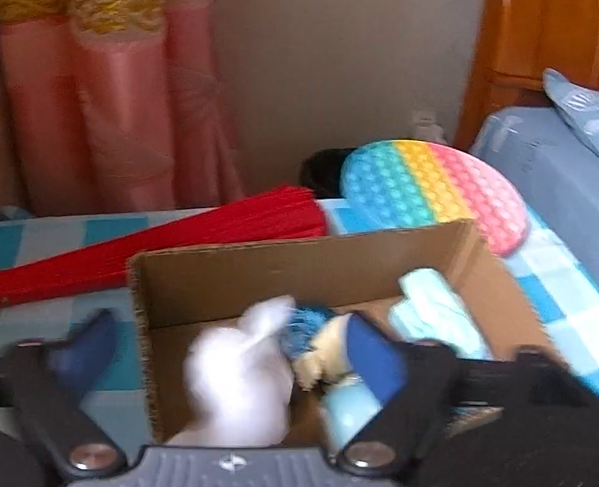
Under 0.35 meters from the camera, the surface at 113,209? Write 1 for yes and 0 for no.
0
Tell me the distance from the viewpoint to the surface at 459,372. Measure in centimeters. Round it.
9 centimeters.
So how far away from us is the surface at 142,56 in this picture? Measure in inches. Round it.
The surface at 142,56 sits about 14 inches away.
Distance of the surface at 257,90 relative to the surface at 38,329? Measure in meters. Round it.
0.87 meters
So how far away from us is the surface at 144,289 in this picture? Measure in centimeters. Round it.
Roughly 26 centimeters.
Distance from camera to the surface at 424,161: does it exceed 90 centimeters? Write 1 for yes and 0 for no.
0
